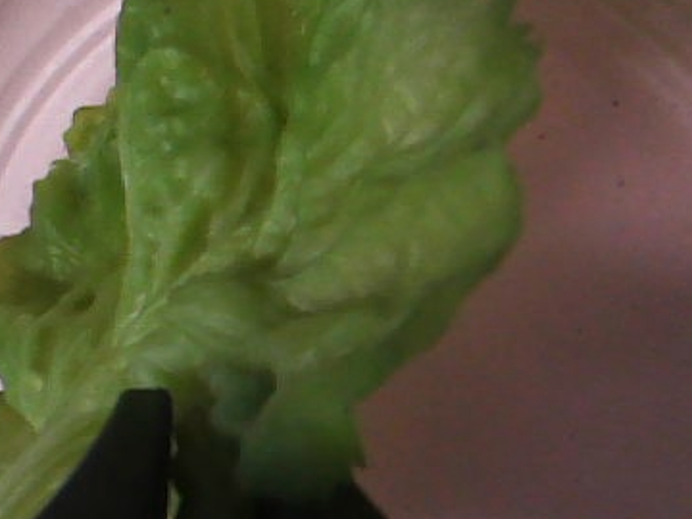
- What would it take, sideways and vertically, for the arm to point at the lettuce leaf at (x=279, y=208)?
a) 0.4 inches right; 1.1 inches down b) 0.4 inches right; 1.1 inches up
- b
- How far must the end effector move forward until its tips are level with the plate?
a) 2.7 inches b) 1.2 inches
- b
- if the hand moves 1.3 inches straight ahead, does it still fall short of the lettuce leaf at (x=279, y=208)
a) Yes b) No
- b
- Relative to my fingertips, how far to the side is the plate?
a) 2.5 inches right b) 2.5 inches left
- a
